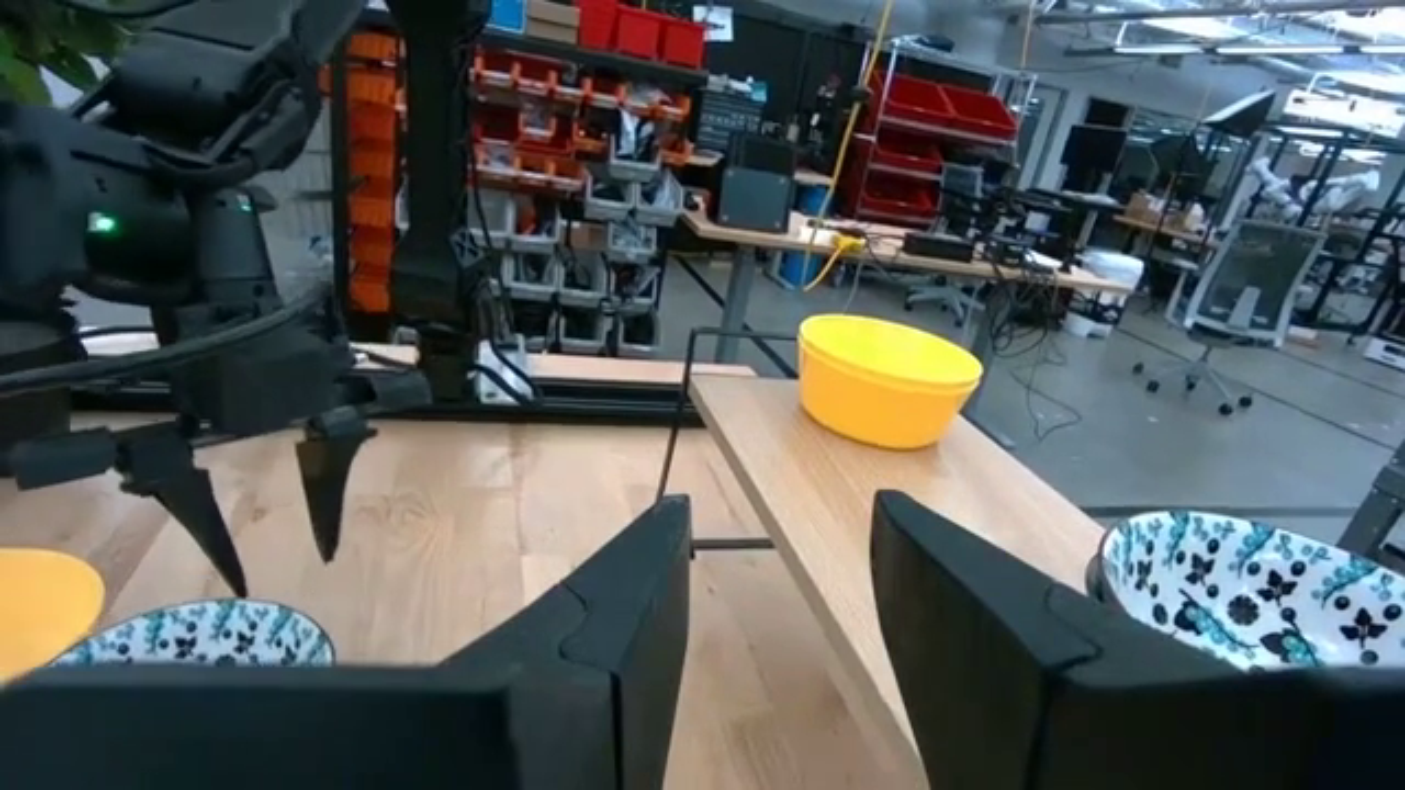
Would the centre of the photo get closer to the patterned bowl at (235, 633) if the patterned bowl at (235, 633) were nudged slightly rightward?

yes

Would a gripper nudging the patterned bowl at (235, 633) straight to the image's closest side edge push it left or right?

left

